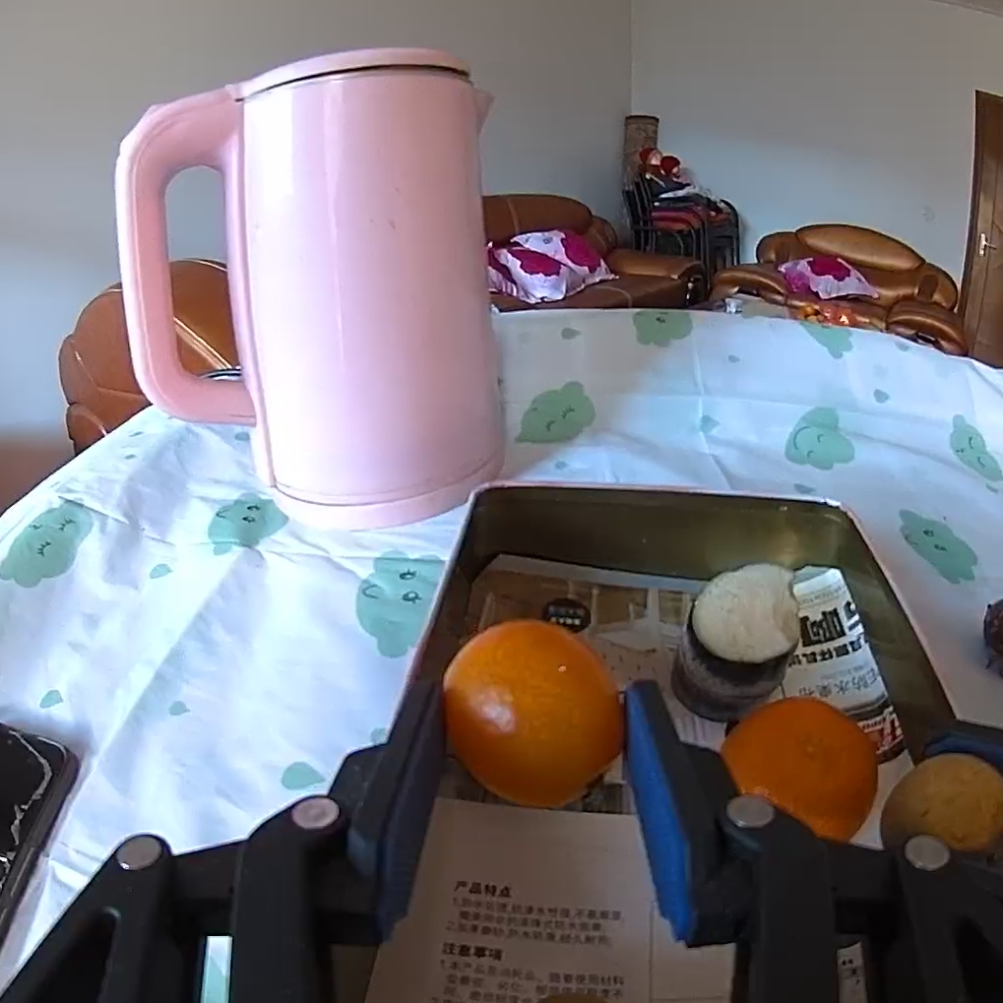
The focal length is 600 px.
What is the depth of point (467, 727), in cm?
11.1
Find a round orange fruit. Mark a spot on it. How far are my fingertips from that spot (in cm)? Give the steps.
Where the fingertips would meet: at (532, 703), depth ≈ 13.1 cm
Round orange fruit: at (531, 701), depth ≈ 10.9 cm
Ahead = object depth - fingertip depth = 10.9 - 13.1 = -2.2 cm
Right of the fingertips ≈ 0.0 cm
Down from the fingertips ≈ -0.6 cm
Distance = √(ahead² + right² + down²) = √((-2.2)² + 0.0² + (-0.6)²) = 2.3 cm
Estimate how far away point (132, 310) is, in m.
0.214
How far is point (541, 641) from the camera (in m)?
0.118
